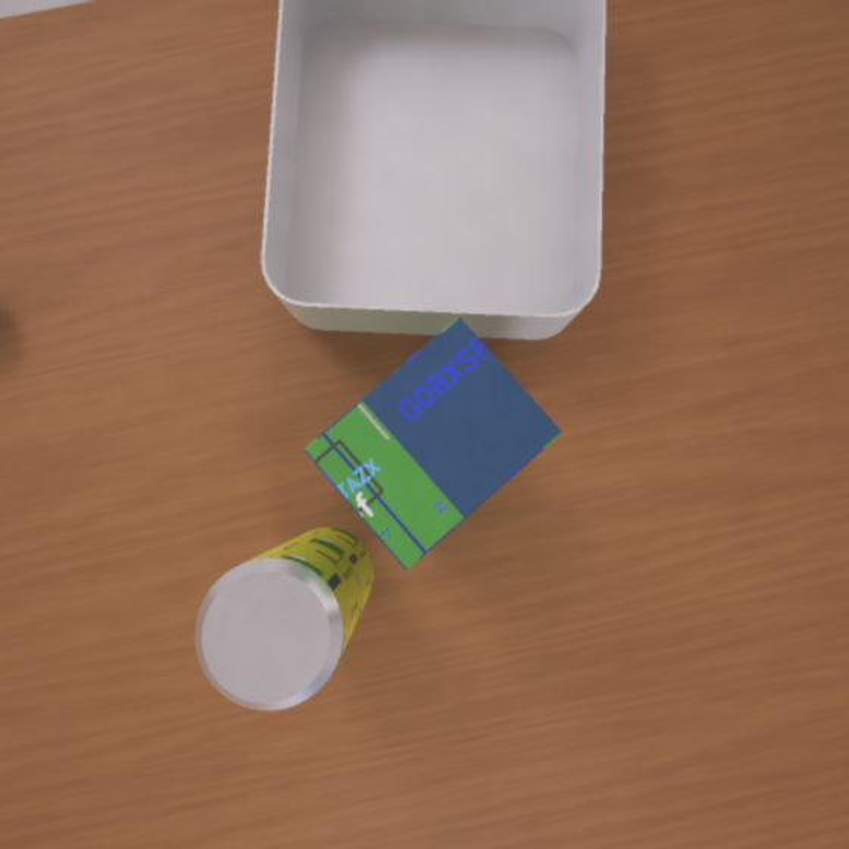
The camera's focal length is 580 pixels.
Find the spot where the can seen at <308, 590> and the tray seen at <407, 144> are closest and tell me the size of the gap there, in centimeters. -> 11.6
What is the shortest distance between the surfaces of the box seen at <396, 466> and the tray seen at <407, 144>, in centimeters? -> 2.7
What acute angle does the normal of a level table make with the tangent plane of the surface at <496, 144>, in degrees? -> 90
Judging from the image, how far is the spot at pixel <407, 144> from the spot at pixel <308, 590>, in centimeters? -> 27.8
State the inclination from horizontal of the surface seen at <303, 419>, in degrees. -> 0
